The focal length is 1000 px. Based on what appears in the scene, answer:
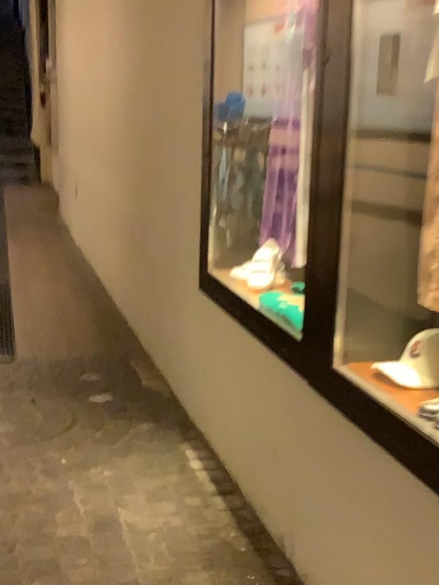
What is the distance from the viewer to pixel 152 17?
14.9ft

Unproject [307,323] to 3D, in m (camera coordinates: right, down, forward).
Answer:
(0.22, 0.08, 2.51)

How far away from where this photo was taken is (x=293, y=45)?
320cm

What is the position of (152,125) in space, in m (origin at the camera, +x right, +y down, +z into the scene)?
(-0.30, -0.75, 4.59)

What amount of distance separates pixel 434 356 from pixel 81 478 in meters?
1.50

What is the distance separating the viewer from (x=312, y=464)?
8.33 ft

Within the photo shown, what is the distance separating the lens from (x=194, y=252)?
13.1 feet

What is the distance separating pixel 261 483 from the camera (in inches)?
118

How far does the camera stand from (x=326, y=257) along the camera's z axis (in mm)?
2422

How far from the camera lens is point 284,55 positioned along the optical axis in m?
3.28

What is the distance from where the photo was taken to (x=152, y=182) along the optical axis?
4.61 meters

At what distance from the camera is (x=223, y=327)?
3.41 meters

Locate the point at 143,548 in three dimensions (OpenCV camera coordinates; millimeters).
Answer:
(-213, 718, 2802)
